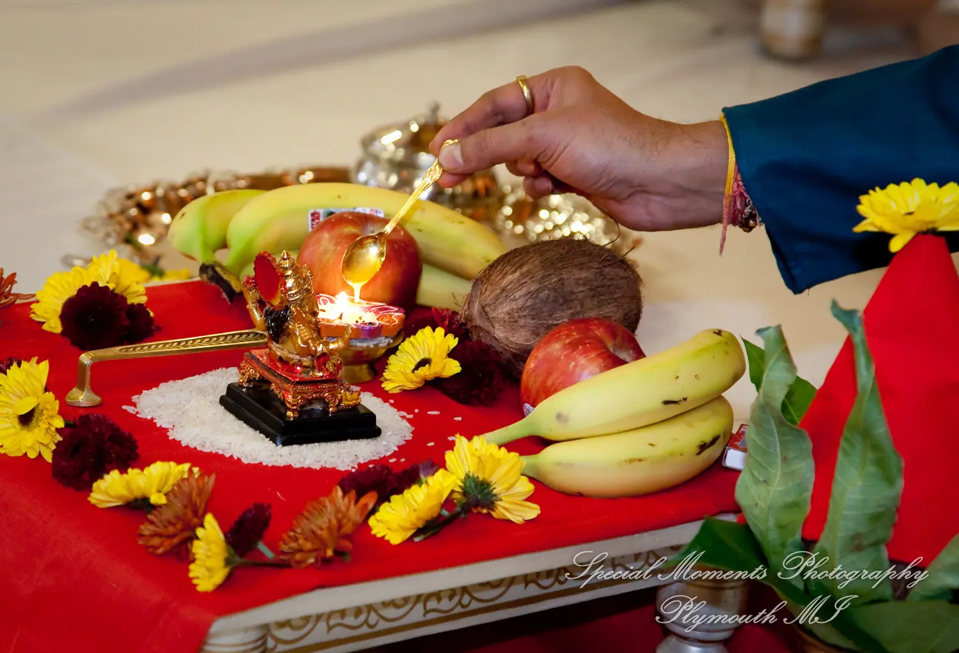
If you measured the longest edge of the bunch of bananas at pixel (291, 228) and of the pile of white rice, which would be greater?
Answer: The bunch of bananas is larger.
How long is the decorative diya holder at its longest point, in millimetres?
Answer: Best guess, 166 millimetres.
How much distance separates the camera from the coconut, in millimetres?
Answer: I'd say 944 millimetres.
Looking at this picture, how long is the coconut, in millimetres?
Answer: close to 103 millimetres
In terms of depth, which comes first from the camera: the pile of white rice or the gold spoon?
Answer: The pile of white rice, by the look of it.
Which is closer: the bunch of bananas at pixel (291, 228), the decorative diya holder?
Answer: That would be the decorative diya holder.
